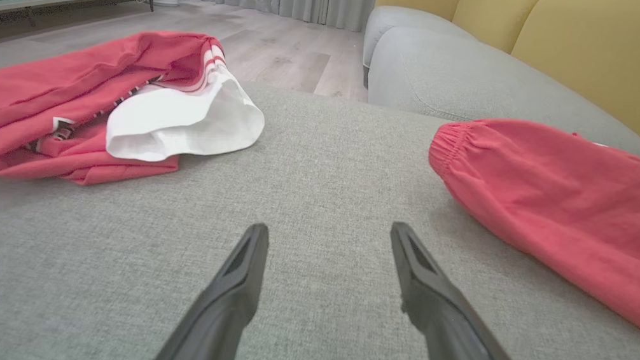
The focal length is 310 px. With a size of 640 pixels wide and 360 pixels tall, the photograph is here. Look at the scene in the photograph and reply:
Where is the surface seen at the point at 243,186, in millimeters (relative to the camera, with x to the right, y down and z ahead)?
(-51, 5, 210)

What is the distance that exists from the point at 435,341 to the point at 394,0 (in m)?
2.941

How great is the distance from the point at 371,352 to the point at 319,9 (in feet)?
12.390

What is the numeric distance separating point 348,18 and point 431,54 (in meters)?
2.874

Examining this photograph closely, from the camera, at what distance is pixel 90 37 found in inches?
68.69

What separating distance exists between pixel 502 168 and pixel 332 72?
1.847 meters

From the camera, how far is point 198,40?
10.39 inches

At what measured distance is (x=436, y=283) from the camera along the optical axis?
0.248 feet

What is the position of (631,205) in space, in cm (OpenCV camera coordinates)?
(19.5, 1.5, 18.2)

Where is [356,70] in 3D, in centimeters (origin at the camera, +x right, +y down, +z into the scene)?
(23.5, -69.0, 204.4)

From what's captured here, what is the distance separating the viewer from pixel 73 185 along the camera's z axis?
0.634ft

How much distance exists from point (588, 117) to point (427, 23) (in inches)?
49.31

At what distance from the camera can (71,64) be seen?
0.237 meters

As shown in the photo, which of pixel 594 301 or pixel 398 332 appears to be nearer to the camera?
pixel 398 332

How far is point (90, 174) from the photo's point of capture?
0.622ft

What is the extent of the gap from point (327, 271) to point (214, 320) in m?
0.101

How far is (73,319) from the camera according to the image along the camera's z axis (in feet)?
0.424

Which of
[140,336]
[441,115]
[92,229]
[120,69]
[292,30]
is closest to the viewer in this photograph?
[140,336]

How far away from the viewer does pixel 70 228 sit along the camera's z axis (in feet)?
0.545

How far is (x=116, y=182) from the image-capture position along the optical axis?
20.0cm

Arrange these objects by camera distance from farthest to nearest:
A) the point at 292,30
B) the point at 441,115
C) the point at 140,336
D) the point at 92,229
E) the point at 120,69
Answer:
the point at 292,30 > the point at 441,115 > the point at 120,69 > the point at 92,229 > the point at 140,336

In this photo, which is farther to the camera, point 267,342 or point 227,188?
point 227,188

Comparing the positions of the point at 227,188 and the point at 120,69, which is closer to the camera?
the point at 227,188
